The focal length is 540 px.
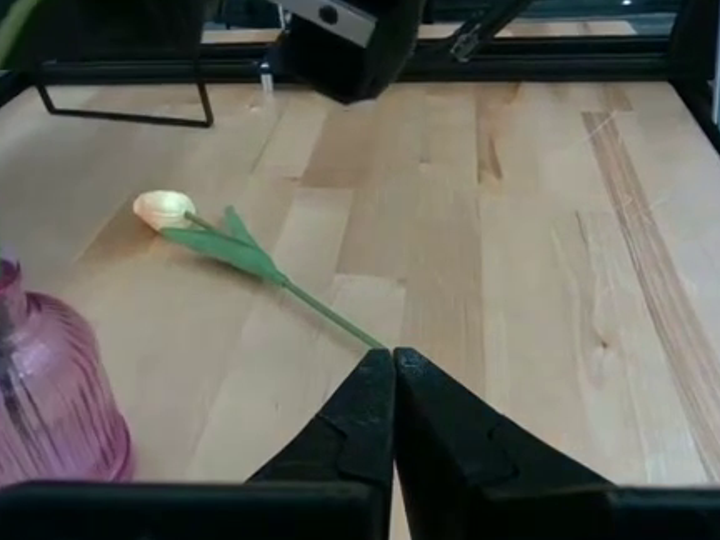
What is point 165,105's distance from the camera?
567mm

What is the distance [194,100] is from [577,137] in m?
0.382

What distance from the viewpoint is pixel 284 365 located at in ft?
0.984

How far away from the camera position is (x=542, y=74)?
56.4 cm

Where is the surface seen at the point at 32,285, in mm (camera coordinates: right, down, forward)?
(-228, 11, 359)

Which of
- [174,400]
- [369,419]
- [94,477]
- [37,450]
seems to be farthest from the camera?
[174,400]

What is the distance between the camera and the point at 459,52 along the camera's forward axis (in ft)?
1.832

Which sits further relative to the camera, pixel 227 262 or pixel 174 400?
pixel 227 262

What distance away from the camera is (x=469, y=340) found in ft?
1.015

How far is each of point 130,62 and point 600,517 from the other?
2.314ft

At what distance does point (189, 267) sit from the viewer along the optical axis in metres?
0.368

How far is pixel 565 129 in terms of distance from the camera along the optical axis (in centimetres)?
49.1

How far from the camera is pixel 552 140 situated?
47.6cm

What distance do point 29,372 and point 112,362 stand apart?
0.384 feet

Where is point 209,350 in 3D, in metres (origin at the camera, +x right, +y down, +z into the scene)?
(-0.089, 0.047, 0.310)

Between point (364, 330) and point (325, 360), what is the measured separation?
0.031m

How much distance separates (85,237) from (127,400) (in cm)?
17.1

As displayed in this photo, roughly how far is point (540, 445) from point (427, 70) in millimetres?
558

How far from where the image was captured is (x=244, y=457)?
25.8 centimetres

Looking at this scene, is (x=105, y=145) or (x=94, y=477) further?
(x=105, y=145)

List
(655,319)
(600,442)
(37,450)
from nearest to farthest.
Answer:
(37,450) → (600,442) → (655,319)

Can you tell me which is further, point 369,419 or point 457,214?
point 457,214

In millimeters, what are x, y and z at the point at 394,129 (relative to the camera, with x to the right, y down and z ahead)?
(30, -130, 504)
